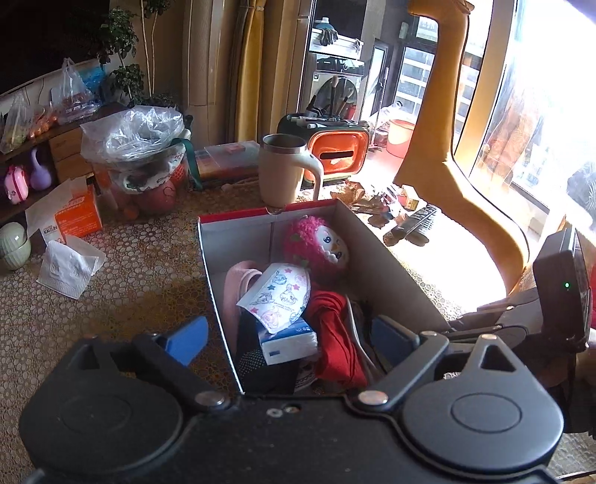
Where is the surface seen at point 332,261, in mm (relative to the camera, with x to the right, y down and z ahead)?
(50, 10, 346)

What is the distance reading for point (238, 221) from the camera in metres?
0.360

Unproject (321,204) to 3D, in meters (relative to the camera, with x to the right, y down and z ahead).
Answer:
(0.041, -0.071, 0.400)

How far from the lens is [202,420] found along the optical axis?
2.04 inches

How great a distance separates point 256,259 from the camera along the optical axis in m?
0.414

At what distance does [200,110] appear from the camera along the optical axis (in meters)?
1.530

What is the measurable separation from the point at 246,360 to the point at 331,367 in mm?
95

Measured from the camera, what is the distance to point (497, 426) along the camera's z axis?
0.041 m

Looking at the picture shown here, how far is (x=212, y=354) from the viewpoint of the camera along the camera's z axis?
31.6 centimetres

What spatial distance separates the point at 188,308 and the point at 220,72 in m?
1.602

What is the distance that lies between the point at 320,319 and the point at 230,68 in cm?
168.4

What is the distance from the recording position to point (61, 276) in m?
0.347

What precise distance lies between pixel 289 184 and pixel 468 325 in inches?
15.96

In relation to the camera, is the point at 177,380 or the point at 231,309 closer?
the point at 177,380

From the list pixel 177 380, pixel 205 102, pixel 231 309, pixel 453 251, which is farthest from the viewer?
pixel 205 102

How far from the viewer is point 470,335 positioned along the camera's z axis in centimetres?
19.1

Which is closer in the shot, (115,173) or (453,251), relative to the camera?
(115,173)

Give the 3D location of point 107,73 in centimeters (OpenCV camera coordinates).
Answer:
(-116.1, -112.8, 117.1)

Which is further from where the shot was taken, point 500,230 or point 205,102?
point 205,102

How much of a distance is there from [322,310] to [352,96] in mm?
2197

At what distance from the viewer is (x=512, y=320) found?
0.582 ft

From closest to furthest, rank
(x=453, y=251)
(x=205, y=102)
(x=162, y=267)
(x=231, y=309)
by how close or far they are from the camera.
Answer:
(x=231, y=309)
(x=162, y=267)
(x=453, y=251)
(x=205, y=102)

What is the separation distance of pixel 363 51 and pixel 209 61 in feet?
4.313
